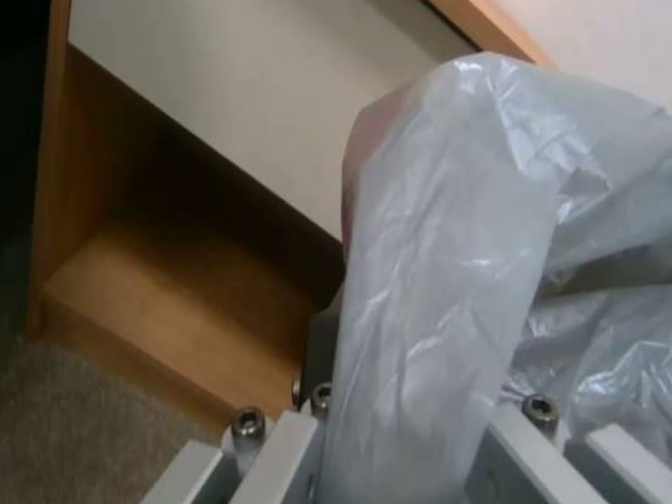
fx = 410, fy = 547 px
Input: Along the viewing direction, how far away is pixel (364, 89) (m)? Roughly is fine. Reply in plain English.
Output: Roughly 0.29 m from the viewpoint.
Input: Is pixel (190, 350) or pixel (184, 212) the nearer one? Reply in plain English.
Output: Pixel (190, 350), it seems.
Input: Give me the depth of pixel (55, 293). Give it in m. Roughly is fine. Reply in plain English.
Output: It's about 0.43 m away.
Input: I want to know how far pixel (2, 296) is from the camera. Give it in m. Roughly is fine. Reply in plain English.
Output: 0.46 m.
